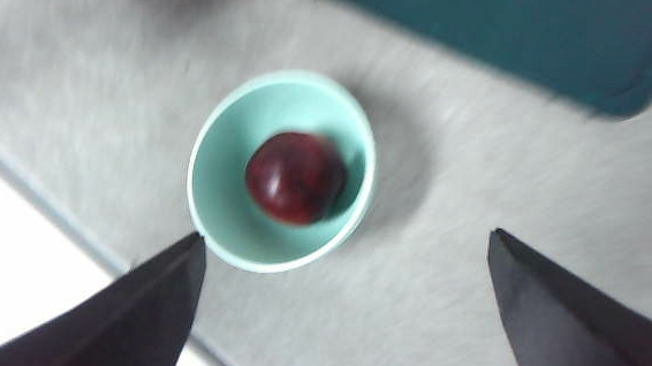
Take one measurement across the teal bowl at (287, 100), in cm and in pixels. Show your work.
Actual size: about 12.3 cm
Edge pixels: (281, 71), (281, 271)
Size in pixels = 271 - 71 = 200 px
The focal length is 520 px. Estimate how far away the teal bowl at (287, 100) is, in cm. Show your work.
Depth = focal length * actual size / size in pixels = 520 * 12.3 / 200 = 32.0 cm
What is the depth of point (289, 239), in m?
0.331
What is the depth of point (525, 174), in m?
0.316
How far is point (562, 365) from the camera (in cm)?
8.9
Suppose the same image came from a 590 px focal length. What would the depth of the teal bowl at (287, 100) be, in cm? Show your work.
Depth = focal length * actual size / size in pixels = 590 * 12.3 / 200 = 36.3 cm
